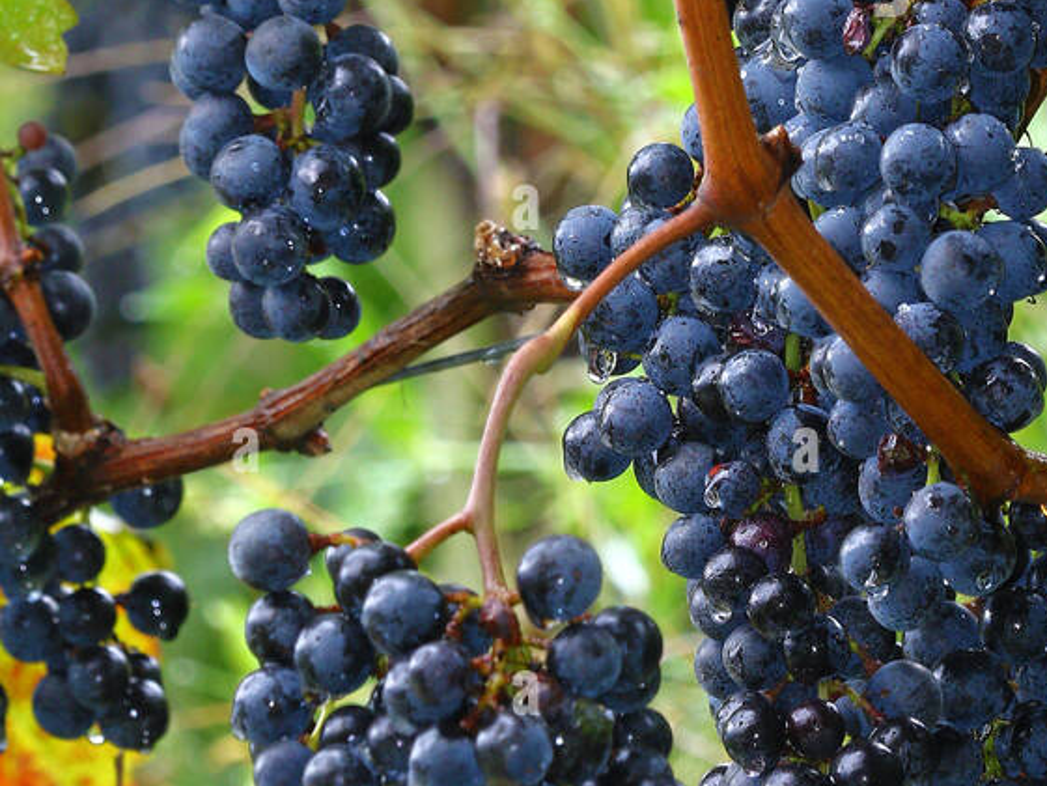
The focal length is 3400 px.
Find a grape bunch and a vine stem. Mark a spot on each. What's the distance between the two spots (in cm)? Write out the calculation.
Grape bunch: pixel (823, 478), depth ≈ 55.6 cm
Vine stem: pixel (318, 391), depth ≈ 61.8 cm
Difference across the image ≈ 9.2 cm
Depth difference = 61.8 - 55.6 = 6.2 cm
Total distance = sqrt(difference across the image^2 + depth difference^2) = sqrt(9.2^2 + 6.2^2) = 11.1 cm
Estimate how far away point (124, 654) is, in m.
0.663
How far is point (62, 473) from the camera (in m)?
0.648
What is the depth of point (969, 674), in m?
0.551
